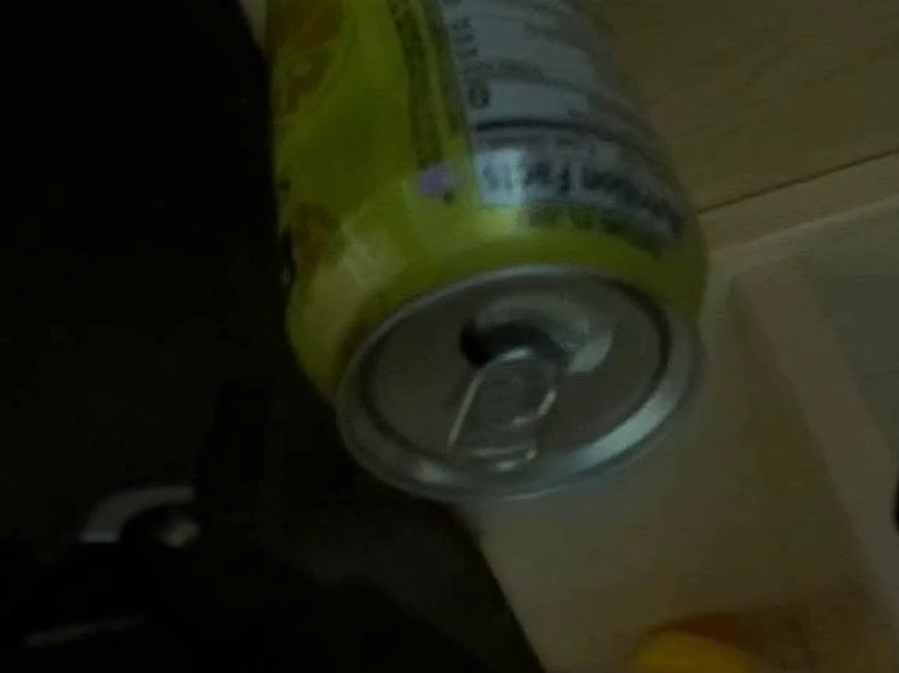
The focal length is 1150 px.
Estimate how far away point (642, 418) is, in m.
0.177
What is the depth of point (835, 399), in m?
0.283
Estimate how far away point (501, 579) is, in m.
0.418
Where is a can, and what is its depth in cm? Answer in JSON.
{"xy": [495, 260], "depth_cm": 15.3}
